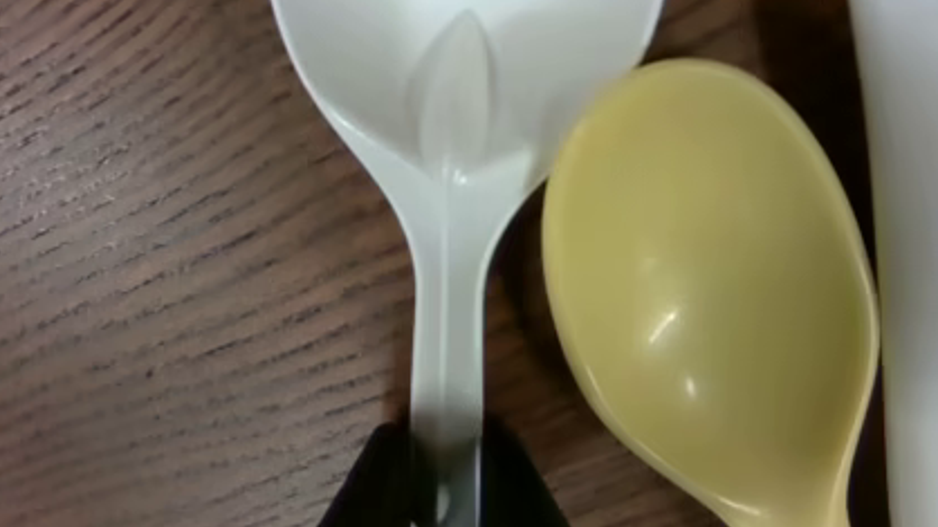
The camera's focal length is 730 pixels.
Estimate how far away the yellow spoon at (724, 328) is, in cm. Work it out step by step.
True size: about 3.3 cm
Endpoints: (557, 328), (876, 328)
Apparent size = 876 - 557 = 319 px
Depth = focal length * true size / apparent size = 730 * 3.3 / 319 = 7.6 cm
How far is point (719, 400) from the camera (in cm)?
7.9
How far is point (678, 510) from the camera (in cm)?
9.6
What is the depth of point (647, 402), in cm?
8.0
